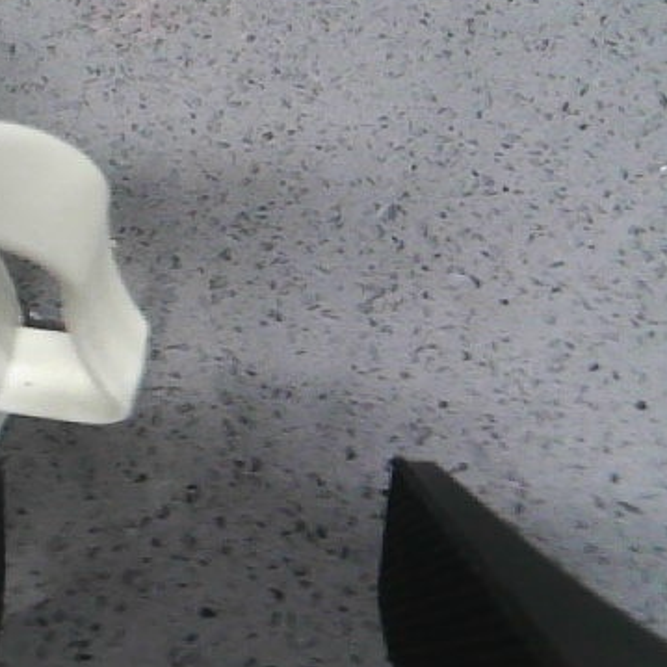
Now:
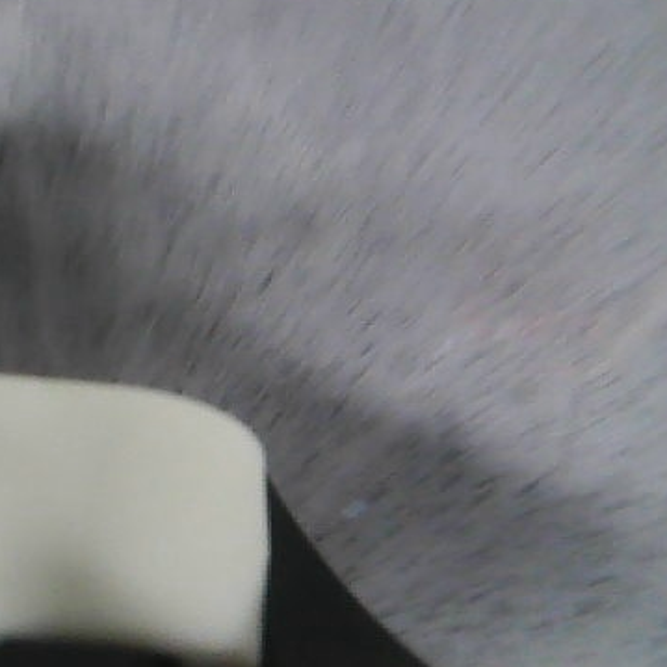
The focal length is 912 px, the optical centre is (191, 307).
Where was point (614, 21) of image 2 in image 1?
out of view
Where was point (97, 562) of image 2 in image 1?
moved
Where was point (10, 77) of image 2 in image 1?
out of view
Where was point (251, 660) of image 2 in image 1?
on the gripper
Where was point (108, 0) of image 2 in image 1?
out of view
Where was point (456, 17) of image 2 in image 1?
out of view
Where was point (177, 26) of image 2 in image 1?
out of view
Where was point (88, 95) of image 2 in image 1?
out of view
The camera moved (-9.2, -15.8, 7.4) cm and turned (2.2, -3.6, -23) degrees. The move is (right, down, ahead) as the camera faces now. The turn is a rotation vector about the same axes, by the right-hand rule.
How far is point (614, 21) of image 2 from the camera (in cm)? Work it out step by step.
In image 1: out of view, so can't triangulate
Depth ≈ 26.7 cm
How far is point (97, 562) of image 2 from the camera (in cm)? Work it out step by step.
In image 1: it moved, so can't triangulate
Depth ≈ 8.1 cm
